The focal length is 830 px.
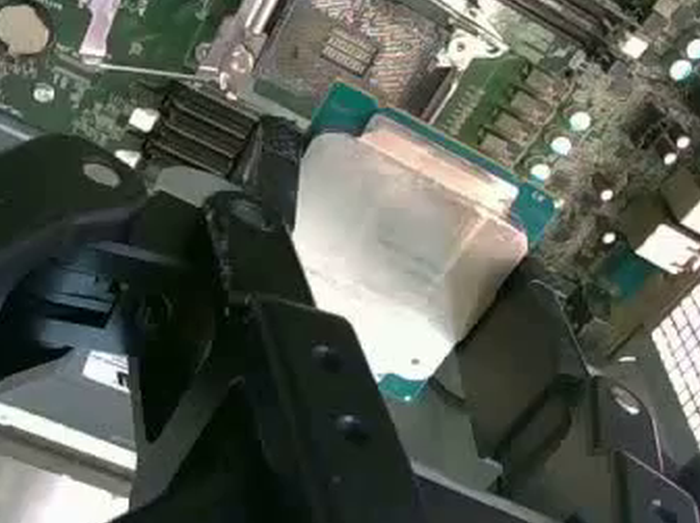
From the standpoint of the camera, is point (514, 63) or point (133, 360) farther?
point (514, 63)

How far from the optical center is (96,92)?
12.94 inches

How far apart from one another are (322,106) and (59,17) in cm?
21.9

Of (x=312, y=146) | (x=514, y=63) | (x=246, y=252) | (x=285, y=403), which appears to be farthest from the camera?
(x=514, y=63)

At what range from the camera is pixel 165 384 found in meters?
0.10

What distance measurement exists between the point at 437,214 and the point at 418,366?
33 millimetres

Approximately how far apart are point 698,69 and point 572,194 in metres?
0.07

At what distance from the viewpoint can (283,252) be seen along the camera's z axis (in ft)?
0.35

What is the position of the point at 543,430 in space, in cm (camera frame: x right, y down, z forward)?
(2.9, 2.5, 12.2)

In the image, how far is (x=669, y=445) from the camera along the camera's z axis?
306 mm

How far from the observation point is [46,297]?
0.328 feet

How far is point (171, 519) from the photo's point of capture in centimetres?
6.9

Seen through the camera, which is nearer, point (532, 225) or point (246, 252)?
point (246, 252)

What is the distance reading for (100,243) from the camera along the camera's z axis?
0.323 ft

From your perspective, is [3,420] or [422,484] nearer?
[422,484]

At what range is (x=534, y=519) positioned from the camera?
3.63 inches

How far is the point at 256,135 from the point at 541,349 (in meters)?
0.06

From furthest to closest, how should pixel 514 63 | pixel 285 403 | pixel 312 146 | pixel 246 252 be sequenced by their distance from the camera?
pixel 514 63, pixel 312 146, pixel 246 252, pixel 285 403

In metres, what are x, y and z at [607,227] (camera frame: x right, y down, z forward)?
(0.112, -0.015, 0.360)

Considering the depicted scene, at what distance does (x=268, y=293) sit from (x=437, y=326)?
63 millimetres

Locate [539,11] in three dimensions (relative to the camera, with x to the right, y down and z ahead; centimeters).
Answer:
(7.0, -9.3, 30.7)

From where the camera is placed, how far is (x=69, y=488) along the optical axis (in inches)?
15.56

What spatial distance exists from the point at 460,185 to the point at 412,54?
0.19 m
